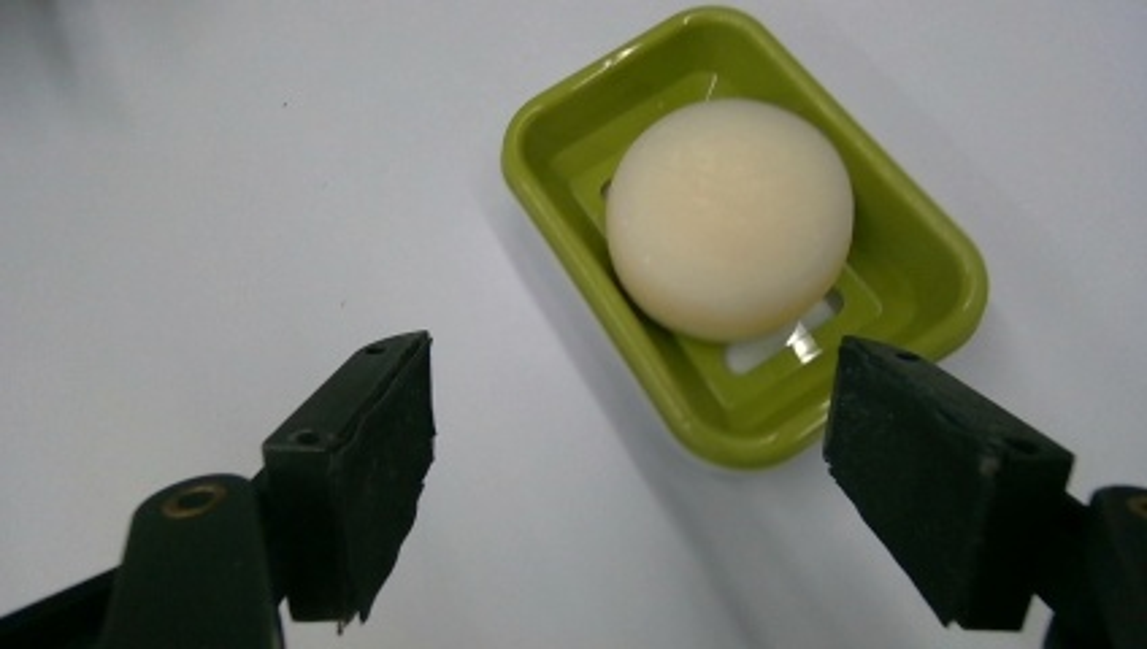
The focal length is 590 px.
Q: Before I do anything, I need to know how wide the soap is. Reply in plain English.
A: I'd estimate 0.07 meters.
